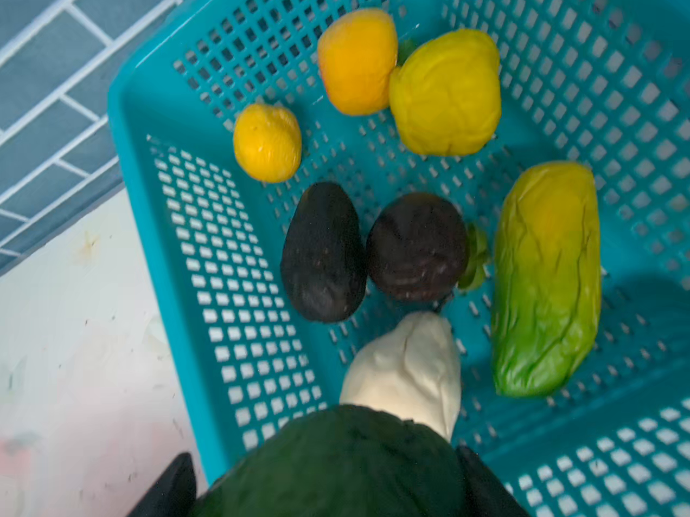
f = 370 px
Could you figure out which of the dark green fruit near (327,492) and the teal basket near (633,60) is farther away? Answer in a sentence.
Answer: That's the teal basket.
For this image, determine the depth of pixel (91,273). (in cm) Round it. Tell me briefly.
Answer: About 35cm from the camera.
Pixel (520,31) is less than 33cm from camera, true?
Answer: yep
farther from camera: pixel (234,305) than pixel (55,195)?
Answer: nope
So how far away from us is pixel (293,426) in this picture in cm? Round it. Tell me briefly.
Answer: About 8cm.
